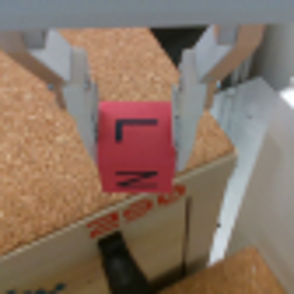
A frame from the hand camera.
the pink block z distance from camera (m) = 0.18
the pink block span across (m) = 0.04
